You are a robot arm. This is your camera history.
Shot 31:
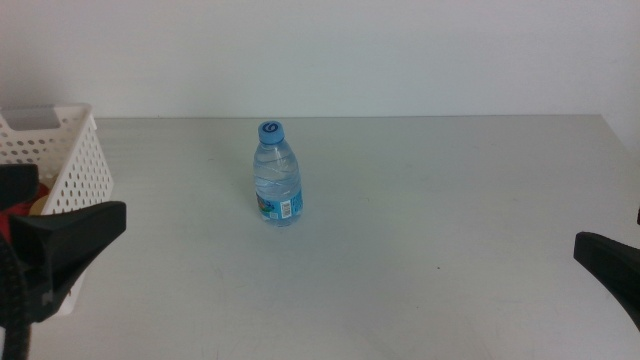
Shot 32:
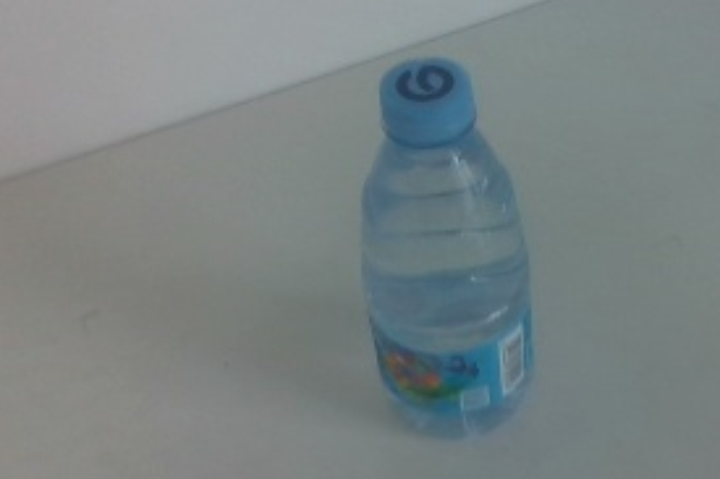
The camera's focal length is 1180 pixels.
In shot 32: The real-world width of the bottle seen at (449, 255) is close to 6 cm.
